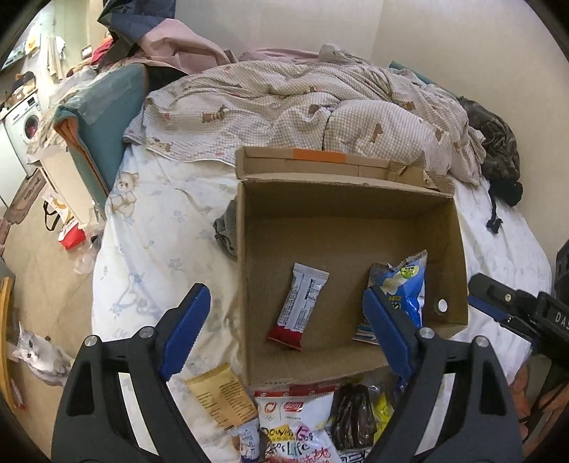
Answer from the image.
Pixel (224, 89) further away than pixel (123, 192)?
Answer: yes
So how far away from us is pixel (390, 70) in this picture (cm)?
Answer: 82 centimetres
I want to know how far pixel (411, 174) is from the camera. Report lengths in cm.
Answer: 33 centimetres
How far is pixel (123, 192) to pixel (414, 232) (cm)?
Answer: 55 centimetres
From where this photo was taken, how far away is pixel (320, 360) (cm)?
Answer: 20 centimetres
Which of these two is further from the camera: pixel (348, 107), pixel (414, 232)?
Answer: pixel (348, 107)
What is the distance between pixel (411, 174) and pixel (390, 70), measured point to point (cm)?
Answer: 94 centimetres
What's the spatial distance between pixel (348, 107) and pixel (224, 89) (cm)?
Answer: 34 centimetres
